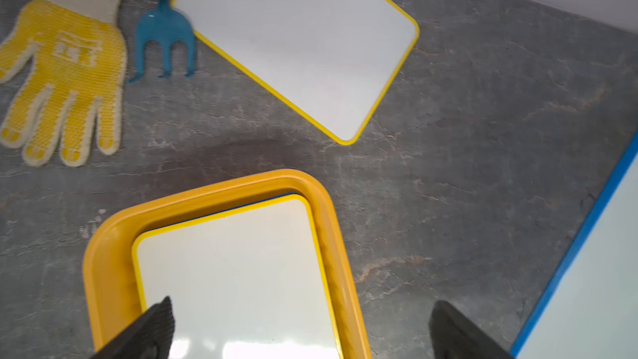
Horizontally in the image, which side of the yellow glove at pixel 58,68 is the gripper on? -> right
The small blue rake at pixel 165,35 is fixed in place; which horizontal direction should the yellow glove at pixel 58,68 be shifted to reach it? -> right
